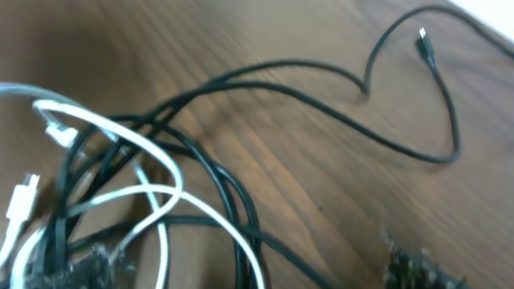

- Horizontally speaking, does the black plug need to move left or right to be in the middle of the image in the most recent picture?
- Left
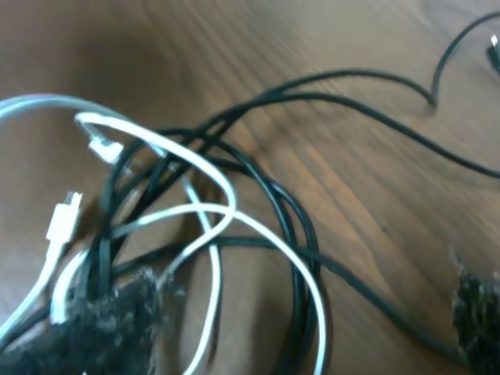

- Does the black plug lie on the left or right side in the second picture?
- Right
